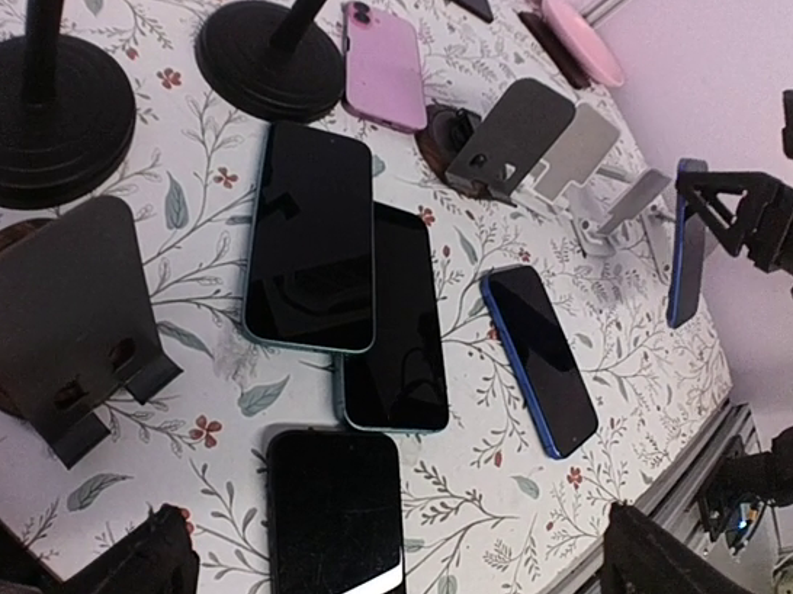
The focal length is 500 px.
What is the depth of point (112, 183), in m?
0.22
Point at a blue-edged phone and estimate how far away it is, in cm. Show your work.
Location: (535, 340)
Opposite edges: (505, 268), (577, 448)
Span in the image = √((577 - 505)² + (448 - 268)²) = 194 px
Physical span ≈ 14.8 cm
Distance = focal length × physical span / span in the image = 500 × 14.8 / 194 = 38.1 cm
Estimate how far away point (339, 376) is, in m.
0.26
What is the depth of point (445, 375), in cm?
29.3
